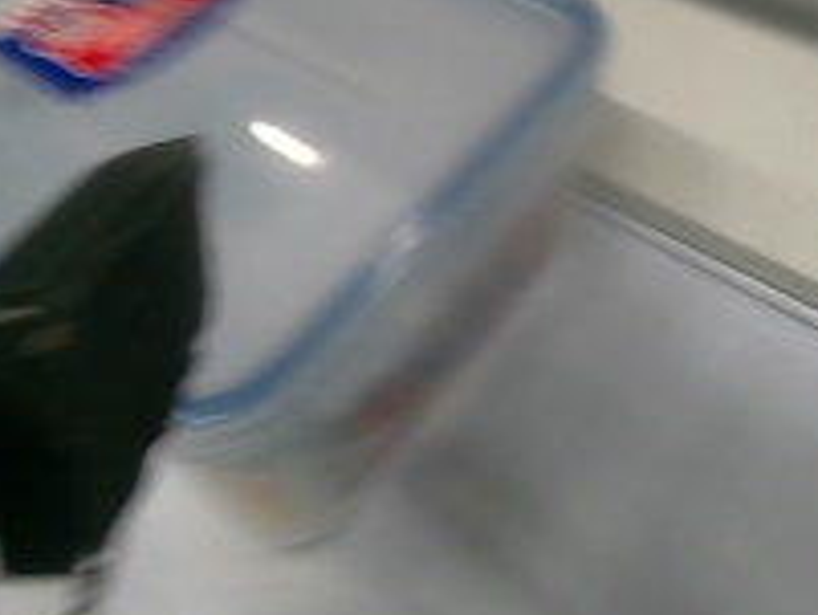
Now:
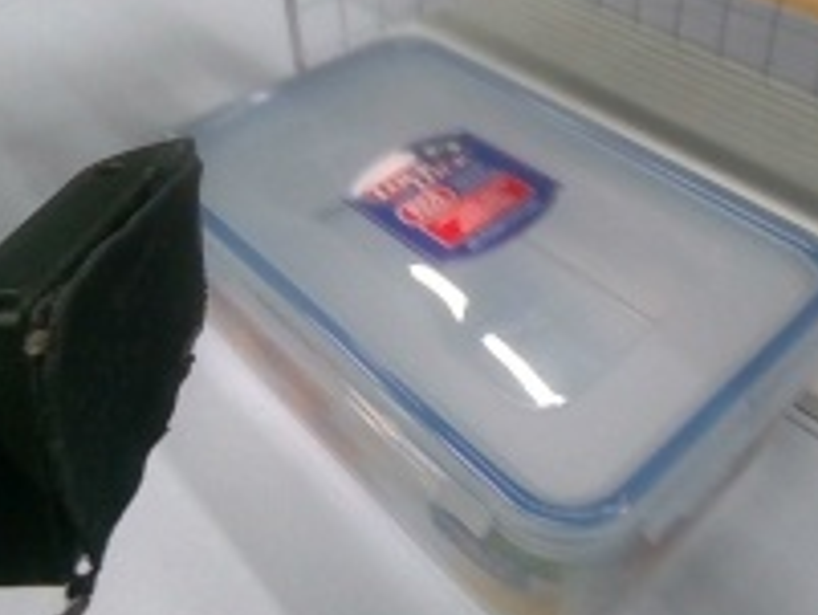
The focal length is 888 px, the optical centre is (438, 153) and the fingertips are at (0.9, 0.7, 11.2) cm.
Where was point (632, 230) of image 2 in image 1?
[340, 16]
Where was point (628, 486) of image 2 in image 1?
[286, 351]
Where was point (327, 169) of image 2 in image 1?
out of view
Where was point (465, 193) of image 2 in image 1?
[124, 5]
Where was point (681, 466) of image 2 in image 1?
[359, 320]
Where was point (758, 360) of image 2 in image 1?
[486, 155]
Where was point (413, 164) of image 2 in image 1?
out of view
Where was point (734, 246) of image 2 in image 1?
[470, 14]
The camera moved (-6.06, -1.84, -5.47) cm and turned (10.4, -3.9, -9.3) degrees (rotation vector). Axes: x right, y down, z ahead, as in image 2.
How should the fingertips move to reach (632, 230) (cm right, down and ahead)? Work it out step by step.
In image 1: (340, 16)
Lens distortion: small
Corrected for the turn = (340, 16) rotated by (-10.4, 3.9, 9.3) degrees = (412, 169)
Parallax in x = 412 − 632 = -220 px
Pixels from centre = 412 − 438 = -26 px
Depth = (focal length × move right − pixels from centre × move ahead) ÷ parallax = (888 × (-6.06) − (-26) × (-5.47)) ÷ (-220) = (-5381.28 − 142.22) ÷ (-220) = -5523.5 ÷ (-220) = 25.1 cm
Right of the camera = (x − centre x) × depth ÷ focal length = (632 − 438) × 25.1 ÷ 888 = 5.5 cm
Down from the camera = (y − centre y) × depth ÷ focal length = (230 − 153) × 25.1 ÷ 888 = 2.2 cm
Offset = (right, down, depth) − fingertips = (5.5, 2.2, 25.1) − (0.9, 0.7, 11.2) = (4.6, 1.5, 13.9) cm
Is that point where the fingertips would close? no
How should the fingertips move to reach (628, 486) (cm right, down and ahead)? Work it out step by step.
In image 1: (286, 351)
Lens distortion: small
Corrected for the turn = (286, 351) rotated by (-10.4, 3.9, 9.3) degrees = (296, 501)
Parallax in x = 296 − 628 = -332 px
Pixels from centre = 296 − 438 = -142 px
Depth = (focal length × move right − pixels from centre × move ahead) ÷ parallax = (888 × (-6.06) − (-142) × (-5.47)) ÷ (-332) = (-5381.28 − 776.74) ÷ (-332) = -6158.02 ÷ (-332) = 18.5 cm
Right of the camera = (x − centre x) × depth ÷ focal length = (628 − 438) × 18.5 ÷ 888 = 4.0 cm
Down from the camera = (y − centre y) × depth ÷ focal length = (486 − 153) × 18.5 ÷ 888 = 6.9 cm
Offset = (right, down, depth) − fingertips = (4.0, 6.9, 18.5) − (0.9, 0.7, 11.2) = (3.1, 6.2, 7.3) cm
Is that point where the fingertips would close? no
